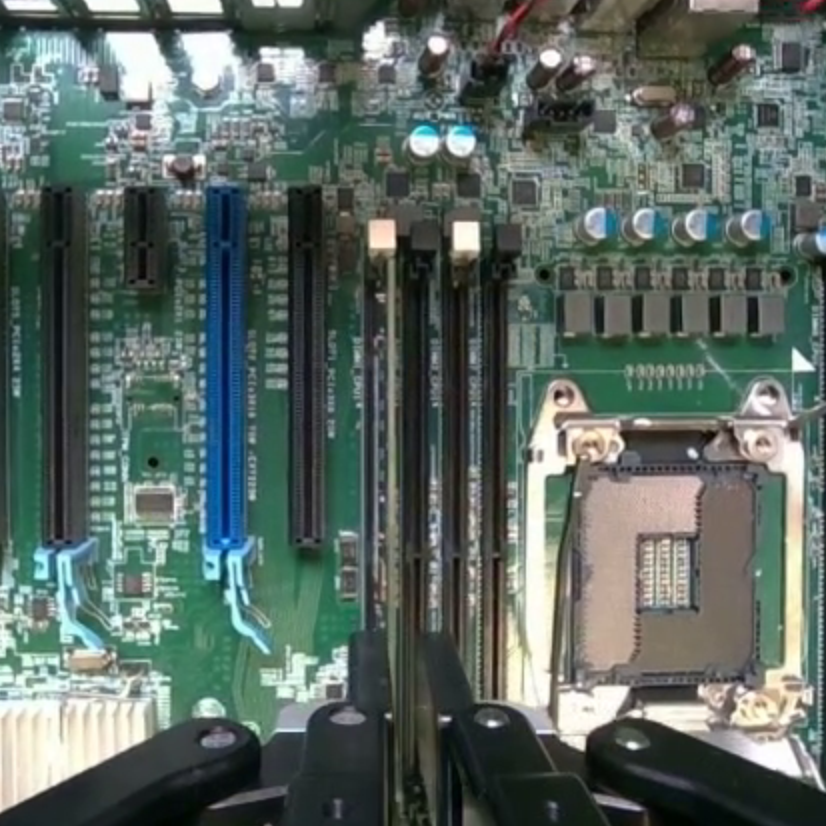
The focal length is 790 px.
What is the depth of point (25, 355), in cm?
20.2
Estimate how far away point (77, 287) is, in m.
0.20
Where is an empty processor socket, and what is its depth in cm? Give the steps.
Pixel: (675, 565)
Edge pixels: (663, 467), (663, 685)
Apparent size = 685 - 467 = 218 px
Physical size: about 5.8 cm
Depth = focal length * physical size / apparent size = 790 * 5.8 / 218 = 21.0 cm
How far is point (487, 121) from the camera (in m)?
0.21
